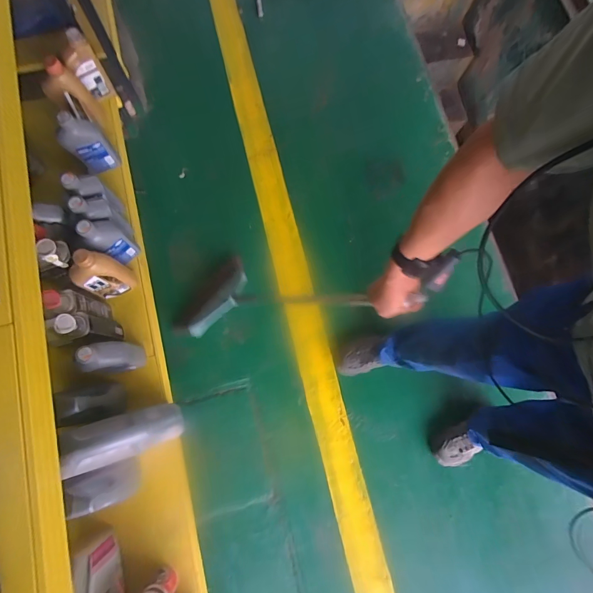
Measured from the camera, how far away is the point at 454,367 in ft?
2.459

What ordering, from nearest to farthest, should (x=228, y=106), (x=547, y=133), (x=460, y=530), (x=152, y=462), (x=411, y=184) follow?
(x=547, y=133) < (x=152, y=462) < (x=460, y=530) < (x=411, y=184) < (x=228, y=106)

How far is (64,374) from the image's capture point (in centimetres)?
83.7

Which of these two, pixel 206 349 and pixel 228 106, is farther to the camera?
pixel 228 106

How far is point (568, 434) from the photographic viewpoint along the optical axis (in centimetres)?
60.0

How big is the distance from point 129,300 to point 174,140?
890 millimetres

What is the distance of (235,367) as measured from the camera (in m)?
1.201

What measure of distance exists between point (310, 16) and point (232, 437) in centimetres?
180.7

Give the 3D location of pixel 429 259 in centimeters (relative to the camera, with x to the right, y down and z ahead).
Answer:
(19.9, -5.5, 52.2)

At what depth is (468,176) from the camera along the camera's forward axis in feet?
1.353

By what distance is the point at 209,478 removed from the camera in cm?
110.2

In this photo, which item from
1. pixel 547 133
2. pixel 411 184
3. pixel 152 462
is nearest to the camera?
pixel 547 133

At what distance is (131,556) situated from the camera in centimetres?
83.4

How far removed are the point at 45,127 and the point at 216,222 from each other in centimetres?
61.6

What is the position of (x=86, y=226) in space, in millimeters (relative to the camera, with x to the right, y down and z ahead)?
(-510, -169, 843)

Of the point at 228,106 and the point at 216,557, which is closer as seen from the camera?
the point at 216,557

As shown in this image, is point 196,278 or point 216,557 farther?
point 196,278

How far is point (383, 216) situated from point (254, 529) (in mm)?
1221

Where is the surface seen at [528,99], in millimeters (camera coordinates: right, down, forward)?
(199, -169, 298)

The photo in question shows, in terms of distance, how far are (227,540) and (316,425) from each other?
435 millimetres

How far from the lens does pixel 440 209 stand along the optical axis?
1.476ft

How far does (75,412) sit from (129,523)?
0.365m

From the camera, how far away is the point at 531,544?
1094mm
